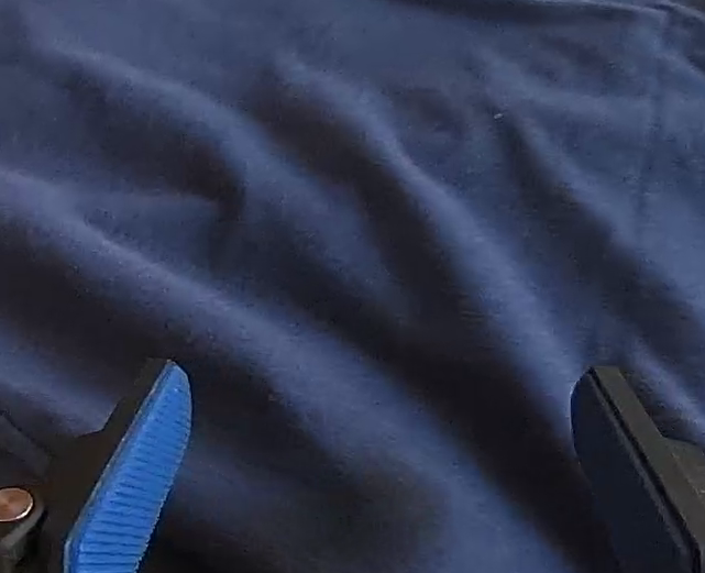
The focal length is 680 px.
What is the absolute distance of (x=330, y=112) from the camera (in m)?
0.206

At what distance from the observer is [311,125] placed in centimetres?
20.3

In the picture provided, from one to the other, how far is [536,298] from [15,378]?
0.128 metres

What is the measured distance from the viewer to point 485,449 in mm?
142

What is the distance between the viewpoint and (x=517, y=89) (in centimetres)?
20.4

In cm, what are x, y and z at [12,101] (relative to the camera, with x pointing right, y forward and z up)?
(-12.2, 21.4, 6.2)

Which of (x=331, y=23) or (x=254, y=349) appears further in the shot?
(x=331, y=23)

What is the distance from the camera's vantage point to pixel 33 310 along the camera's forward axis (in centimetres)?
16.2

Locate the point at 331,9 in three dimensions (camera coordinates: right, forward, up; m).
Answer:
(-0.009, 0.243, 0.105)

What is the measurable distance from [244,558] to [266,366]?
0.045m

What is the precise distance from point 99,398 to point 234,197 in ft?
0.222

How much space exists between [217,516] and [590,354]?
0.303 ft

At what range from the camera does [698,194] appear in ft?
0.579

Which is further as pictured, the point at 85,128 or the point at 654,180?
the point at 85,128

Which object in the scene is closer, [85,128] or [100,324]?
[100,324]

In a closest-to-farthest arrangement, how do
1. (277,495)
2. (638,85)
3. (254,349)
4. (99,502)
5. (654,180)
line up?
(99,502) → (277,495) → (254,349) → (654,180) → (638,85)

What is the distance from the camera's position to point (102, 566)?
79 millimetres

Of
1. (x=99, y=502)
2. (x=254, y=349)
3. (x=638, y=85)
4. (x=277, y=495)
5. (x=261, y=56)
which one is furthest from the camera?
(x=261, y=56)

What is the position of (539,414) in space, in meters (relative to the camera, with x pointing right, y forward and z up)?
(0.040, 0.143, -0.029)

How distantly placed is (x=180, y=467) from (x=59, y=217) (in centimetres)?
8.3

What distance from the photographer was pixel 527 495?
0.441 ft

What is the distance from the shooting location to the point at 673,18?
22.0 centimetres
